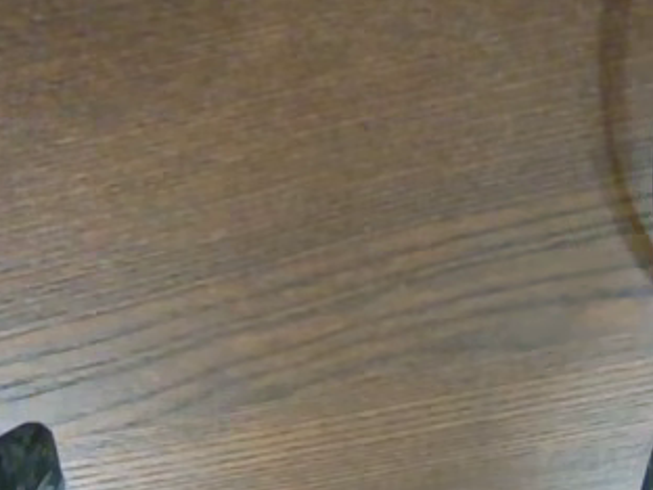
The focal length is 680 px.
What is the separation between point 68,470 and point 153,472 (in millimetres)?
24

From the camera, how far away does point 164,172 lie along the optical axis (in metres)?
0.17

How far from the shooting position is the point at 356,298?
183 millimetres

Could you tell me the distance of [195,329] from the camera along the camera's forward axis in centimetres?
18.5

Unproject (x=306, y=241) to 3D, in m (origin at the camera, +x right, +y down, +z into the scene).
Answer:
(-0.005, -0.001, 0.178)

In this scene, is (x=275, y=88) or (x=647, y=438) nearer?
(x=275, y=88)

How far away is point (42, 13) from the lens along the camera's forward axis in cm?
16.2

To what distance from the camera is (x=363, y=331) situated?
18.6cm

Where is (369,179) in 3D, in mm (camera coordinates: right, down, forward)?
(11, -17, 174)

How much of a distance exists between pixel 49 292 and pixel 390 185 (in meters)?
0.09

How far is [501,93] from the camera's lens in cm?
16.9

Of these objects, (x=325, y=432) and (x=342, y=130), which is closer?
(x=342, y=130)

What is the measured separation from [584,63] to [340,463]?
0.13 metres

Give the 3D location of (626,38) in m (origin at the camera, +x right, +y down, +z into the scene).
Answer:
(0.076, -0.052, 0.166)

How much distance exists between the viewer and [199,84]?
16.7 centimetres

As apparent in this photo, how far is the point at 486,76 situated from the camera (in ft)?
0.55

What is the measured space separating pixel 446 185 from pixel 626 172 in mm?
48

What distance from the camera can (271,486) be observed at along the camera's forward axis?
7.83 inches

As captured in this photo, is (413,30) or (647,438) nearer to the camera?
(413,30)

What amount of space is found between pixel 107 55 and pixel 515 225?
0.11m

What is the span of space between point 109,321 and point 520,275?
0.362 feet
